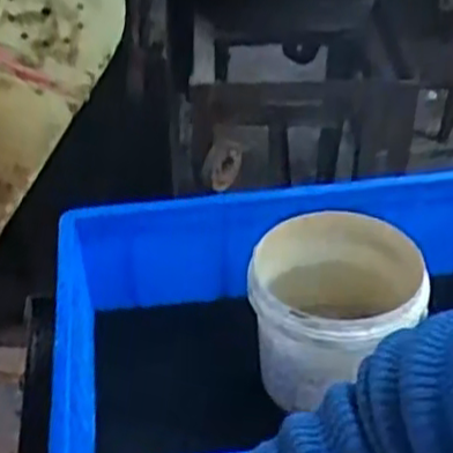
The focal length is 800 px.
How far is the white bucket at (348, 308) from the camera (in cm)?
77.7
